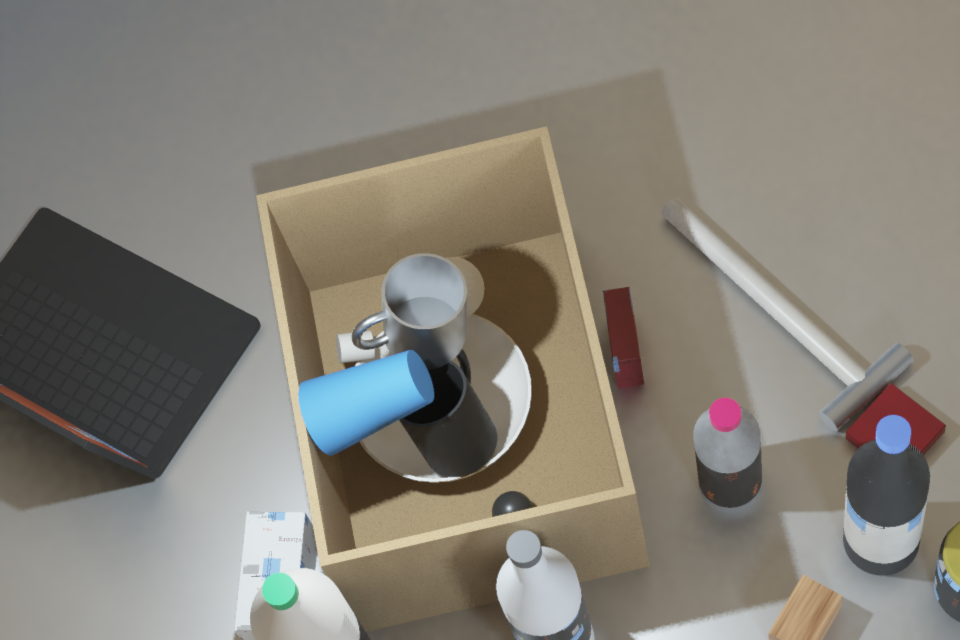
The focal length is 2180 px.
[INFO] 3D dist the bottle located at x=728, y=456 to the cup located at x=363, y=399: 0.4 meters
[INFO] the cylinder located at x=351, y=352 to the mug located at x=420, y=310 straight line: 0.1 meters
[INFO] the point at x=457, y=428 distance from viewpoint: 2.2 meters
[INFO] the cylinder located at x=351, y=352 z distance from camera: 2.3 meters
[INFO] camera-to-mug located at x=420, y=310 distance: 2.2 meters
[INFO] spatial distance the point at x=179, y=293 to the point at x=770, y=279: 0.6 meters
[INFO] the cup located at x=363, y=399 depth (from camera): 2.1 meters
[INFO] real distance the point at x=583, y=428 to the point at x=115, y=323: 0.5 meters
